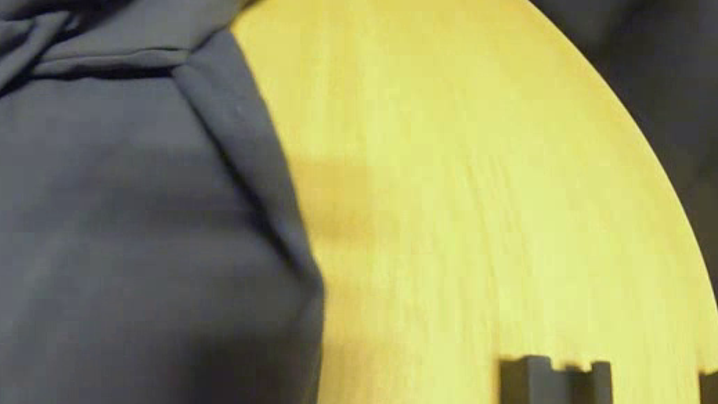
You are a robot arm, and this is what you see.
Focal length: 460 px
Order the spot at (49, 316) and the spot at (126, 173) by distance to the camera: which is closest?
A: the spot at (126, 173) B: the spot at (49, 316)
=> B: the spot at (49, 316)
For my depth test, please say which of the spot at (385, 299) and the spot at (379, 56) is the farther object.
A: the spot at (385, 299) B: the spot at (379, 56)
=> B: the spot at (379, 56)
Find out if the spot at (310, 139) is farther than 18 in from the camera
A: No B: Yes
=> A: No
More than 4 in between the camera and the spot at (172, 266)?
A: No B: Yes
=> B: Yes
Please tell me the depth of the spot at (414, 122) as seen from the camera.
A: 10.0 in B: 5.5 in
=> A: 10.0 in
